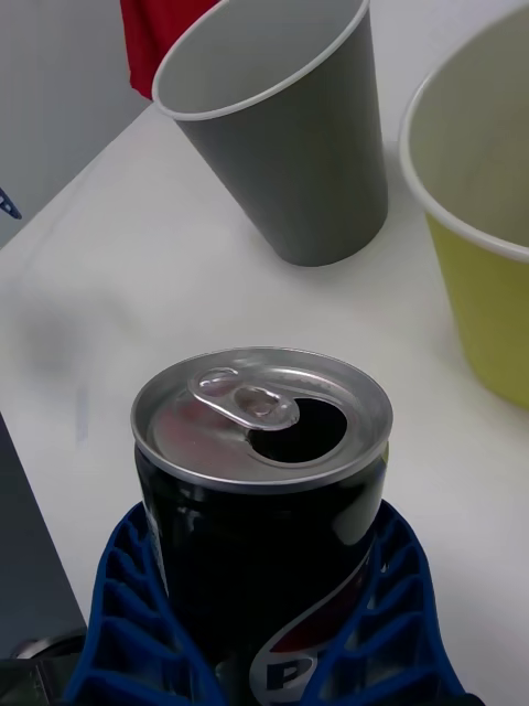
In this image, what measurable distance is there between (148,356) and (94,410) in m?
0.10

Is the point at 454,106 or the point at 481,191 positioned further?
the point at 481,191

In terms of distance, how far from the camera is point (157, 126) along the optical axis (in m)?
0.85

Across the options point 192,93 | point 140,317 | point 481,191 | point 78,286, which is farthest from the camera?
point 78,286

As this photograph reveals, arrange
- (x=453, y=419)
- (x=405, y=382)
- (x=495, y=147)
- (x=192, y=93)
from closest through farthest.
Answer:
(x=495, y=147) < (x=453, y=419) < (x=405, y=382) < (x=192, y=93)

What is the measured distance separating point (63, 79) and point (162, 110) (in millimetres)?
650

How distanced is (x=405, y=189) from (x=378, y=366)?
9.33 inches

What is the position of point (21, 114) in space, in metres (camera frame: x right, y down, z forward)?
(-0.460, -0.468, 0.826)

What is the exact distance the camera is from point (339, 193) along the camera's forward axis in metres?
0.43

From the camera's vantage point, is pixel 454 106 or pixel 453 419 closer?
pixel 454 106

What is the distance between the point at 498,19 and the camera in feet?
0.83

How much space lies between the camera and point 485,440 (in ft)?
1.17

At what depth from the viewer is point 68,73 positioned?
2.802 ft

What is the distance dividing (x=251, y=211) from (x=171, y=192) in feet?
1.02

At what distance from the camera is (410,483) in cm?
36.3

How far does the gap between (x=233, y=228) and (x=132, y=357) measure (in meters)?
0.23

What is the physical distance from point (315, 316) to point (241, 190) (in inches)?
6.09

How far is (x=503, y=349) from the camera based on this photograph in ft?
0.91

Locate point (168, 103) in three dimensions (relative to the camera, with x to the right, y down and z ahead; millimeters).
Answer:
(-88, -242, 410)

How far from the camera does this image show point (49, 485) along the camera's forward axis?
51.5 cm

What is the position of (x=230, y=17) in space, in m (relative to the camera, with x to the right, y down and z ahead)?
(-0.030, -0.349, 0.440)

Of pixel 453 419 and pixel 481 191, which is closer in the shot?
pixel 481 191

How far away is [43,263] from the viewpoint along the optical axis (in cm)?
77.0
